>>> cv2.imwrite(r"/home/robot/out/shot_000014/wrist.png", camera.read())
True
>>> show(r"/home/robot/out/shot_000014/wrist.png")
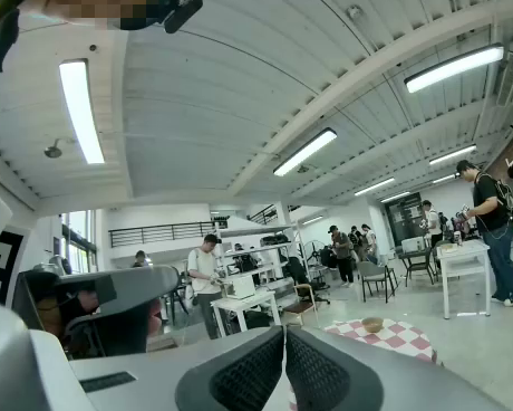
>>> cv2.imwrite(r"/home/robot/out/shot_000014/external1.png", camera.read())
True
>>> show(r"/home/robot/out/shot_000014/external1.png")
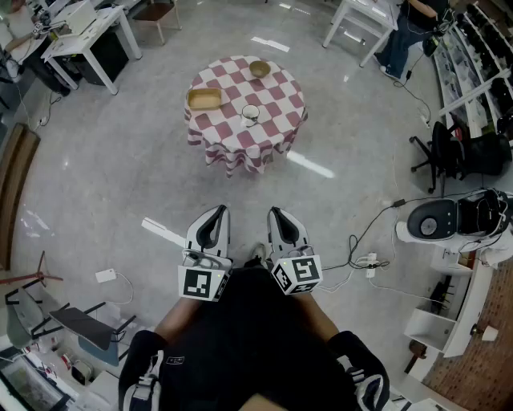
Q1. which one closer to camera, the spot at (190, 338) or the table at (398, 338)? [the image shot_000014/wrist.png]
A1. The table at (398, 338)

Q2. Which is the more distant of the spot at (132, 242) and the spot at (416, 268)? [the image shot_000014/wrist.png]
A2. The spot at (132, 242)

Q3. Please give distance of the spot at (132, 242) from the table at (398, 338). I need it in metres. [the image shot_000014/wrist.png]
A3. 7.66 m

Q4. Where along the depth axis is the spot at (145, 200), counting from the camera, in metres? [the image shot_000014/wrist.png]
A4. 2.90 m

